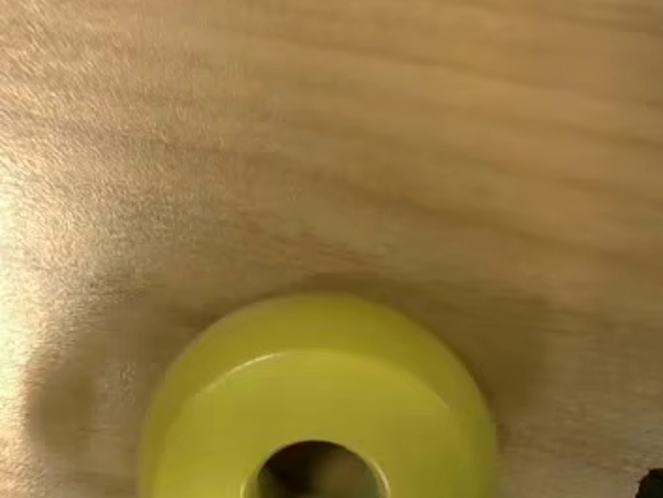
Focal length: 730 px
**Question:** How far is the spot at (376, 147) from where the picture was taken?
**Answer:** About 10.4 cm from the camera.

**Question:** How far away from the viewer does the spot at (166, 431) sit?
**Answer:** 9.0 cm from the camera.

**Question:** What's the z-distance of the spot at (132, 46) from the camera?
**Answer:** About 10.0 cm from the camera.

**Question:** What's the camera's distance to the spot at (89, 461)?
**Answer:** That's 11.1 cm.

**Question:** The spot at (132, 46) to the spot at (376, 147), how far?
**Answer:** ~3.7 cm

